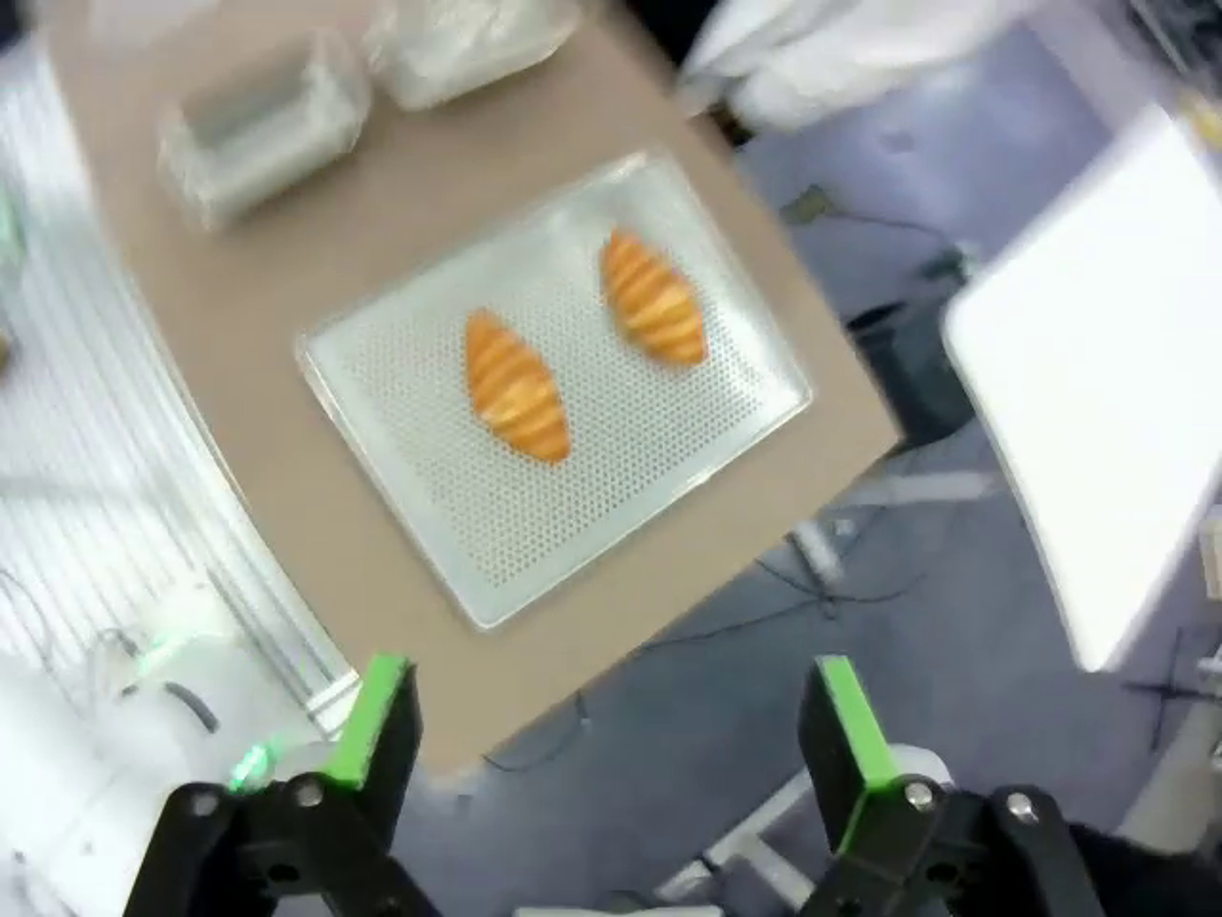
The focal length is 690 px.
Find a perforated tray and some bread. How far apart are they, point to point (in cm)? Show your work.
Perforated tray: pixel (506, 524), depth ≈ 60.8 cm
Bread: pixel (516, 396), depth ≈ 57.3 cm
Difference in the image plane ≈ 11.0 cm
Depth difference = 60.8 - 57.3 = 3.5 cm
Distance = √(difference in the image plane² + depth difference²) = √(11.0² + 3.5²) = 11.5 cm
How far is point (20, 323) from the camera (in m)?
0.597
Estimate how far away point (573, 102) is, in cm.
65.7
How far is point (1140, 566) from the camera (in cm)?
88.6
